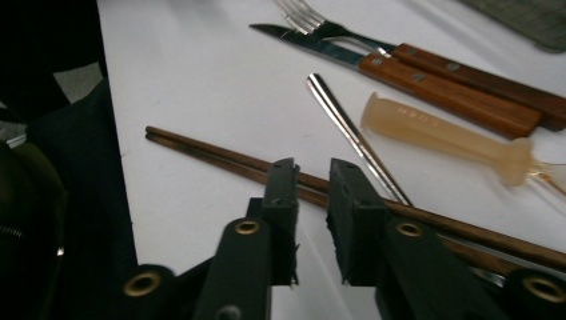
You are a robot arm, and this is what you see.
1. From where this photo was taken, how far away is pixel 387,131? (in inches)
6.1
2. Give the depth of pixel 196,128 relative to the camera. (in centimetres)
18.4
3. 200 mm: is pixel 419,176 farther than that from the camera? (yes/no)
No.
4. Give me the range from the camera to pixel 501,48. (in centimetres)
18.0
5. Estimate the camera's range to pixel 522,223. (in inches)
4.9
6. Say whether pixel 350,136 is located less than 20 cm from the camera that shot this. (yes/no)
Yes.
